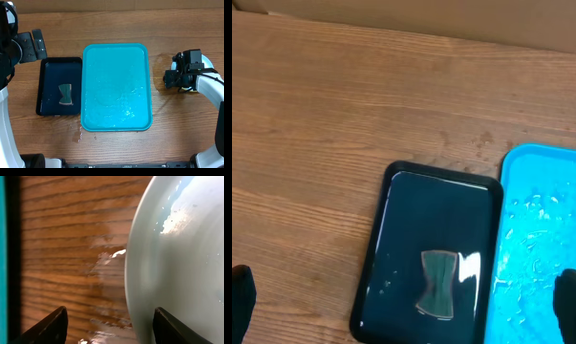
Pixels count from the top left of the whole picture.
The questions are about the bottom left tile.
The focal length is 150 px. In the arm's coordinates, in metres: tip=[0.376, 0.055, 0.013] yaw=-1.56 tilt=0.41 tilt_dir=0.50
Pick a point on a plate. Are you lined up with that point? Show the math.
Plate: pixel (176, 264)
Where the gripper would land: (115, 303)
Offset right in the image ≈ 0.041 m
Offset up in the image ≈ 0.032 m
Image right, in the arm's axes = (cos(yaw), sin(yaw)) = (cos(-1.56), sin(-1.56)) = (0.011, -1.000)
Image up, in the arm's axes = (-sin(yaw), cos(yaw)) = (1.000, 0.011)
Move = offset right * image right + offset up * image up = 0.041 * (0.011, -1.000) + 0.032 * (1.000, 0.011) = (0.032, -0.041) m
Goal = tip + move = (0.376, 0.055) + (0.032, -0.041) = (0.408, 0.014) m
Length of the move = sqrt(0.032^2 + (-0.041)^2) = 0.052 m
Lined up (within 0.02 m)? 0.052 >= 0.02, so no
